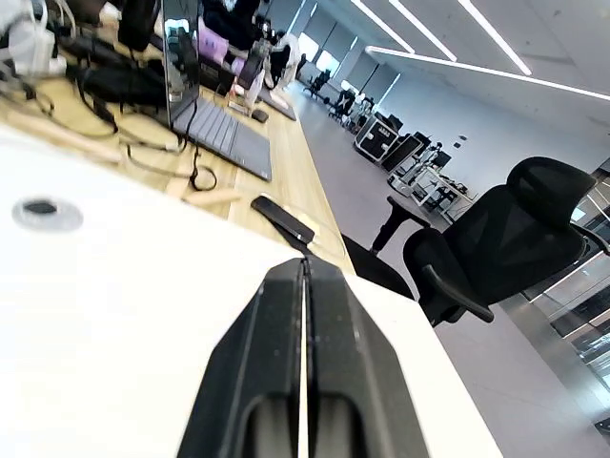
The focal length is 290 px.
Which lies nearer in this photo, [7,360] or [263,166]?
[7,360]

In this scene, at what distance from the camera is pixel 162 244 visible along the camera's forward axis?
346 millimetres

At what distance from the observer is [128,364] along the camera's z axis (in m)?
0.235

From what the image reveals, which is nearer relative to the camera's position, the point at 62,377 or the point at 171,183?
the point at 62,377

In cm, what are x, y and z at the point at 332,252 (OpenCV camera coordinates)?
(5.6, 1.3, 59.7)

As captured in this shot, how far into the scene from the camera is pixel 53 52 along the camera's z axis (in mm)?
448

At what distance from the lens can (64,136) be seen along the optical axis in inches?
15.53

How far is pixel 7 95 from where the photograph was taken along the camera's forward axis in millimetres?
385

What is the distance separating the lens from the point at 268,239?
492 mm

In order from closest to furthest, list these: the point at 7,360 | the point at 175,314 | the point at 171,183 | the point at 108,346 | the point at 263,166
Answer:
the point at 7,360 < the point at 108,346 < the point at 175,314 < the point at 171,183 < the point at 263,166

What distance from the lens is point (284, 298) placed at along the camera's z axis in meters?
0.072

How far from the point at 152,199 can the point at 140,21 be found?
780 millimetres

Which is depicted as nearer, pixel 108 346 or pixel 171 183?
pixel 108 346

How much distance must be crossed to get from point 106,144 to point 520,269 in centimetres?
113.0

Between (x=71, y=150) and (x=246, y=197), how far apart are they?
268mm

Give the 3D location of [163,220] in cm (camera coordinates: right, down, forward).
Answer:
(-18.4, -3.3, 37.7)

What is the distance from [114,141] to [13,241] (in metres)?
0.270

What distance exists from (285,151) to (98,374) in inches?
33.12

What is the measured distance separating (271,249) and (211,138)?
34.1 cm

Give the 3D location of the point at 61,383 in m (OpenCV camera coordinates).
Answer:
(-0.172, 0.096, 0.202)

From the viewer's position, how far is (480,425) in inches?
17.68

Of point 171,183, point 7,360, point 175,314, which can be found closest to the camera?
point 7,360

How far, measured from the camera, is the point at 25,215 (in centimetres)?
27.7
